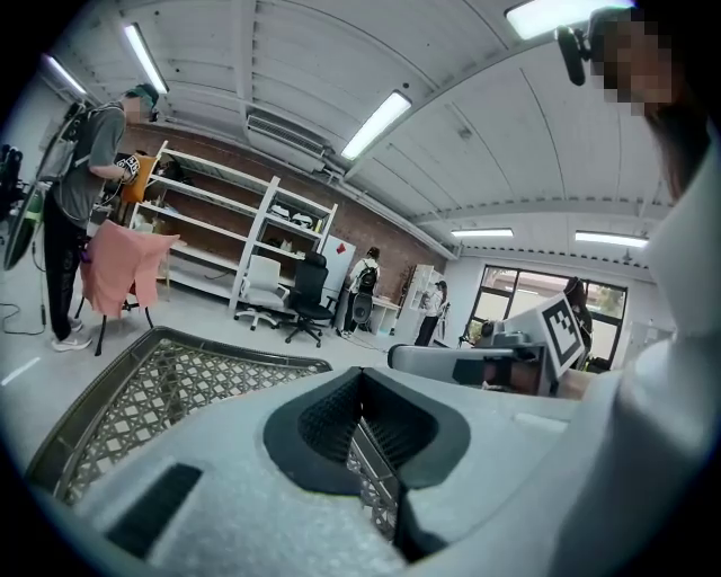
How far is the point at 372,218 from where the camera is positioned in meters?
3.704

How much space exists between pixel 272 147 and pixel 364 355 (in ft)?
12.136

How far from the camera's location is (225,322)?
1.724 m

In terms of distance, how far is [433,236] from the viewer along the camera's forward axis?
470.1 centimetres

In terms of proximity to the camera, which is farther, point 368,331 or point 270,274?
point 368,331

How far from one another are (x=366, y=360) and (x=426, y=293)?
2815mm

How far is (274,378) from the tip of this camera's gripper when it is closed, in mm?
481

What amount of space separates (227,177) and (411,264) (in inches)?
175.07

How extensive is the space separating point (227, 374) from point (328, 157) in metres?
3.409

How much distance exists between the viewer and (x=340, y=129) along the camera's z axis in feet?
6.255

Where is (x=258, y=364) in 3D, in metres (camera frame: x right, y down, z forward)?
(-0.324, 0.253, 0.465)

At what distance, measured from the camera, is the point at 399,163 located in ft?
7.662

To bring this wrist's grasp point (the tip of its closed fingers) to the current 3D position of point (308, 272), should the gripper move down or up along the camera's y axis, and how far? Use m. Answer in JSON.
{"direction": "up", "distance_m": 0.240}

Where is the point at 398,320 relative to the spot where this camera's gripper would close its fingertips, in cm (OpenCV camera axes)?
(100.3, 91.0, 438.0)

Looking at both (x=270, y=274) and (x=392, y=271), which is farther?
(x=392, y=271)

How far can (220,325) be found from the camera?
161.8 centimetres

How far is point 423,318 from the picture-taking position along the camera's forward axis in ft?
13.568

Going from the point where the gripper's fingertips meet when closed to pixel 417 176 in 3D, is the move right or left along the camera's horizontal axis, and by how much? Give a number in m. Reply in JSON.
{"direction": "right", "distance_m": 0.934}

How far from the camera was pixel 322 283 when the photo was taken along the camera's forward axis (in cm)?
255.5

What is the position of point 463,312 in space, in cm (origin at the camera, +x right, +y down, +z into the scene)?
(295.7, 79.9, 444.3)

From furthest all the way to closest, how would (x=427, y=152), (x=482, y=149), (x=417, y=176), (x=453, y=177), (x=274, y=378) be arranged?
(x=417, y=176) → (x=453, y=177) → (x=427, y=152) → (x=482, y=149) → (x=274, y=378)

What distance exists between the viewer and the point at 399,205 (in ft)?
12.220

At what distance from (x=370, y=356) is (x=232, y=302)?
217.7 centimetres

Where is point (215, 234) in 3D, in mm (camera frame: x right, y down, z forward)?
(-2504, -867, 2357)

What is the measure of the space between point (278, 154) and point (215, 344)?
10.948 feet

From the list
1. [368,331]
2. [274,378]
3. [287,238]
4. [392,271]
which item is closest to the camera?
[274,378]

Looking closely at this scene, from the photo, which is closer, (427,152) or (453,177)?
(427,152)
